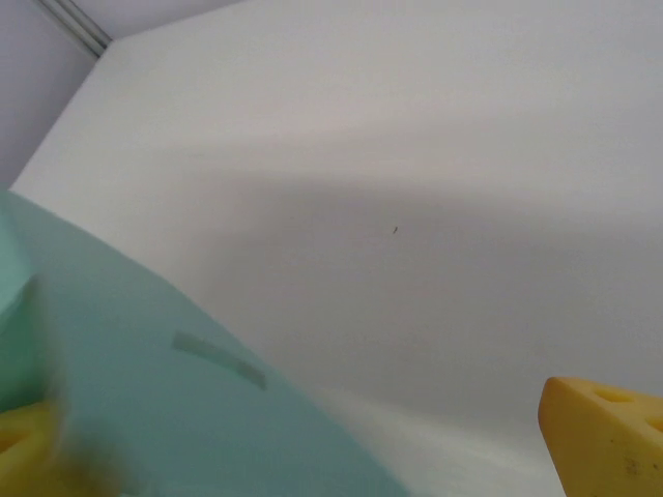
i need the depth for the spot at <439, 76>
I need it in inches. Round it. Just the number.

13

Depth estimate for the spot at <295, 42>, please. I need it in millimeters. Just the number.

431

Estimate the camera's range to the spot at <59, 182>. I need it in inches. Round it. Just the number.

20

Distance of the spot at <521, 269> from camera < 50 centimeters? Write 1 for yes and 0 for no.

1

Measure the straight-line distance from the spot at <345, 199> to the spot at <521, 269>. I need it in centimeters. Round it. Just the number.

13

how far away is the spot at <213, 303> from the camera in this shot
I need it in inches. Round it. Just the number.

12

